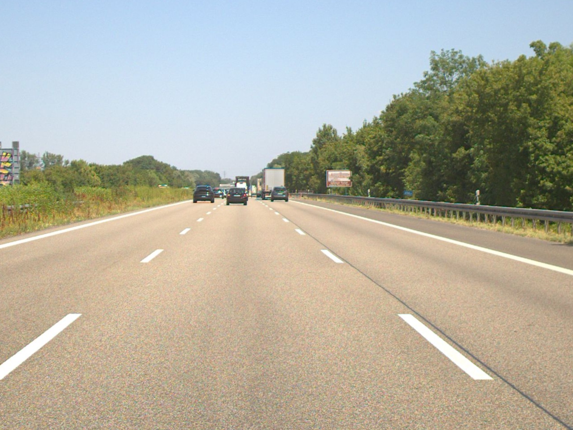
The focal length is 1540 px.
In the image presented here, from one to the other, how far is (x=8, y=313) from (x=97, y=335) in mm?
2896

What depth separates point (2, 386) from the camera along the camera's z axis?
1169cm

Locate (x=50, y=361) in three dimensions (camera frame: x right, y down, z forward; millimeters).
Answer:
(-2051, 1259, 13338)

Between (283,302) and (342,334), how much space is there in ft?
13.9

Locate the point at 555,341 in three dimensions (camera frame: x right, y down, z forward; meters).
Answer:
(2.68, 1.25, 15.38)

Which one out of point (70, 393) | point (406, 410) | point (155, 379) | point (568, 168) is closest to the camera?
point (406, 410)

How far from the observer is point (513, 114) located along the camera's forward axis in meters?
70.7

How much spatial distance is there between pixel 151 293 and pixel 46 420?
11.2 m

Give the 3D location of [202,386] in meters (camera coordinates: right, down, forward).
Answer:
(-0.64, 1.30, 11.81)

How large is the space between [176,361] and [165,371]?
712 mm

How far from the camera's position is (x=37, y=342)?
585 inches

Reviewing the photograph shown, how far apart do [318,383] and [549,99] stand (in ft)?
187

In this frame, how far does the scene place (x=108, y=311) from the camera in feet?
60.1

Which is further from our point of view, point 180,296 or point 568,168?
point 568,168

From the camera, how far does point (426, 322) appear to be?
17316 mm

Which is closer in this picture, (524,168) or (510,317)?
(510,317)

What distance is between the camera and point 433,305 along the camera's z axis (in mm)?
19759

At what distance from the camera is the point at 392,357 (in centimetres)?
1376

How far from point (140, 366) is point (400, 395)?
101 inches

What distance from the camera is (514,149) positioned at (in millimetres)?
70858

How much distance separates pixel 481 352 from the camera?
14.3m

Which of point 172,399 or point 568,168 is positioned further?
point 568,168

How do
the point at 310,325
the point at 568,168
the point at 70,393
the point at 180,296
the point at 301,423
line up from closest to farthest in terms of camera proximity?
the point at 301,423
the point at 70,393
the point at 310,325
the point at 180,296
the point at 568,168
